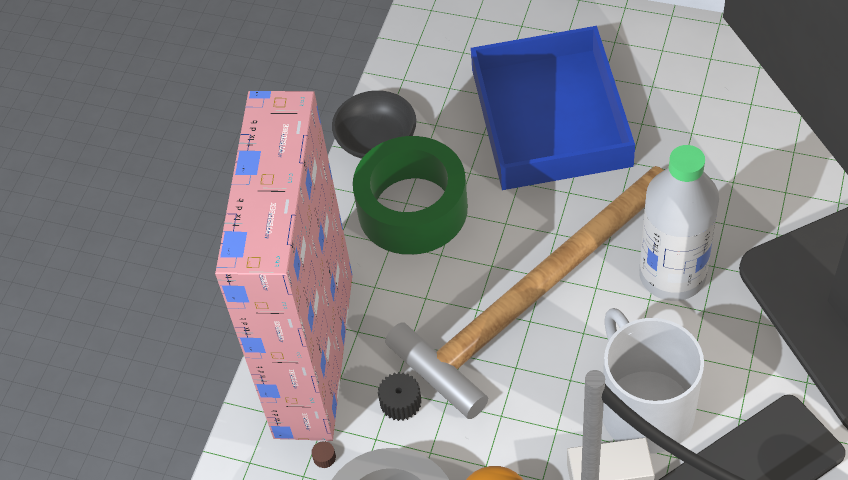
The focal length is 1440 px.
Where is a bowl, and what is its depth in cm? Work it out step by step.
Pixel: (372, 121)
Opposite edges: (335, 137), (409, 103)
Size in the image = √((409 - 335)² + (137 - 103)²) = 81 px
Actual size ≈ 8.4 cm
Depth = focal length × actual size / size in the image = 1440 × 8.4 / 81 = 149.3 cm
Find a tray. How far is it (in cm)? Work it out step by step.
Pixel: (551, 108)
Opposite edges: (484, 119), (618, 95)
Size in the image = √((618 - 484)² + (119 - 95)²) = 136 px
Actual size ≈ 14.1 cm
Depth = focal length × actual size / size in the image = 1440 × 14.1 / 136 = 149.3 cm
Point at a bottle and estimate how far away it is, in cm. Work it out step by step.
Pixel: (678, 227)
Opposite edges: (644, 219), (714, 226)
Size in the image = √((714 - 644)² + (226 - 219)²) = 70 px
Actual size ≈ 6.1 cm
Depth = focal length × actual size / size in the image = 1440 × 6.1 / 70 = 125.5 cm
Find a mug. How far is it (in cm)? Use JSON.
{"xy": [653, 375], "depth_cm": 131.1}
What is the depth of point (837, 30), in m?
1.18
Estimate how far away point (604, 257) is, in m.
1.39
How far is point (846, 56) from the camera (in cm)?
118.4
